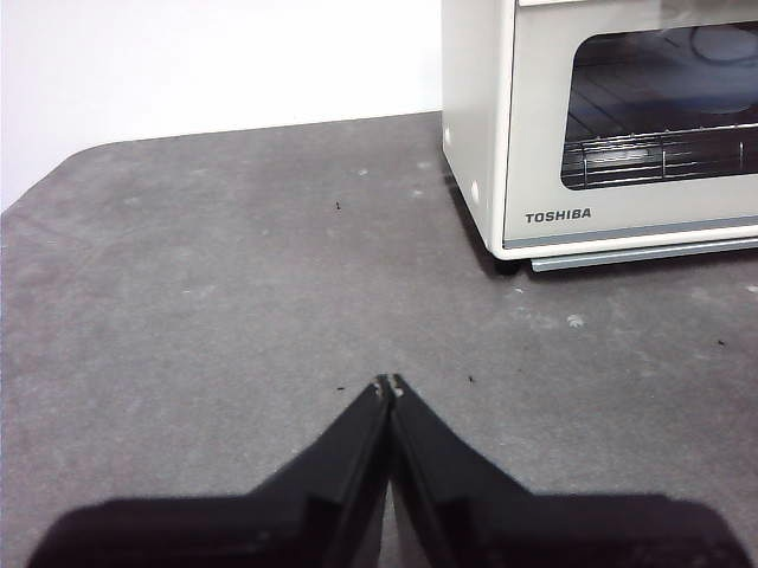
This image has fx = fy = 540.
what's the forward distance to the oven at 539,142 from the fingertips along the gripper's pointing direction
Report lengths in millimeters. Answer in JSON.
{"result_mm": 214}
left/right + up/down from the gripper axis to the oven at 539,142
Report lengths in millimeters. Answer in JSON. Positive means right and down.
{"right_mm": 86, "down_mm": -39}
